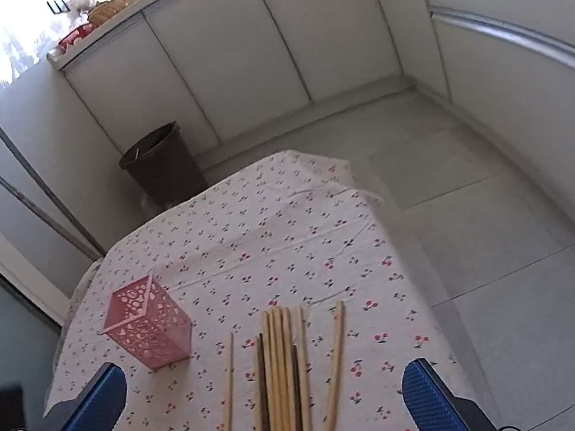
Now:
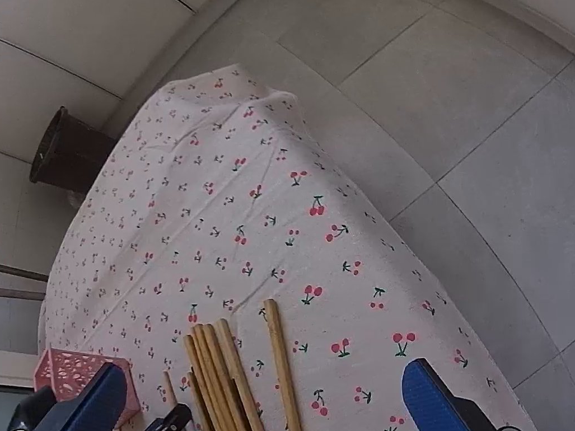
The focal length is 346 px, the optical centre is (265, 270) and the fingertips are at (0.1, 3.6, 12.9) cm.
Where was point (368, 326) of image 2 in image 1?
[402, 329]
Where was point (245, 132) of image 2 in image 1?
[350, 206]
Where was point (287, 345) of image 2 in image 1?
[344, 330]
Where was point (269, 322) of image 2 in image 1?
[335, 315]
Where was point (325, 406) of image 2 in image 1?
[360, 370]
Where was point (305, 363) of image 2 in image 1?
[354, 343]
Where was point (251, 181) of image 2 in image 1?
[346, 235]
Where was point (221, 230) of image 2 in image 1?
[315, 256]
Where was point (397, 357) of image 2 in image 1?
[415, 349]
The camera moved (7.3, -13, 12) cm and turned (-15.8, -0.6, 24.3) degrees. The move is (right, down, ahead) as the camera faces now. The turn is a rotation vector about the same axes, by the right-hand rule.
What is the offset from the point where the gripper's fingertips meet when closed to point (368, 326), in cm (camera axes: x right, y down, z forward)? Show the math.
Match in image 1: (402, 329)
Lens distortion: small
Corrected for the turn = (402, 329) rotated by (15.8, 0.6, -24.3) degrees = (400, 172)
Shift in y = 172 - 326 = -154 px
Pixels from centre = 172 - 270 = -98 px
Depth = (focal length * move down - pixels from centre * move ahead) / shift = (346 * (-13) - (-98) * 12) / (-154) = (-4498 - (-1176)) / (-154) = -3322 / (-154) = 21.6 cm
Right of the camera ≈ 6.7 cm
Down from the camera ≈ 3.6 cm
Offset = (right, down, depth) - fingertips = (6.7, 3.6, 21.6) - (0.1, 3.6, 12.9) = (6.6, 0.0, 8.7) cm
Would the fingertips close on that exact spot? no
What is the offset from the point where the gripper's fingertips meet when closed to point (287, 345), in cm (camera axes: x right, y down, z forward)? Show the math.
Match in image 1: (344, 330)
Lens distortion: small
Corrected for the turn = (344, 330) rotated by (15.8, 0.6, -24.3) degrees = (346, 198)
Shift in y = 198 - 345 = -147 px
Pixels from centre = 198 - 270 = -72 px
Depth = (focal length * move down - pixels from centre * move ahead) / shift = (346 * (-13) - (-72) * 12) / (-147) = (-4498 - (-864)) / (-147) = -3634 / (-147) = 24.7 cm
Right of the camera = (x - centre x) * depth / focal length = (287 - 265) * 24.7 / 346 = 1.6 cm
Down from the camera = (y - centre y) * depth / focal length = (345 - 270) * 24.7 / 346 = 5.4 cm
Offset = (right, down, depth) - fingertips = (1.6, 5.4, 24.7) - (0.1, 3.6, 12.9) = (1.5, 1.8, 11.8) cm
Would the fingertips close on that exact spot? no
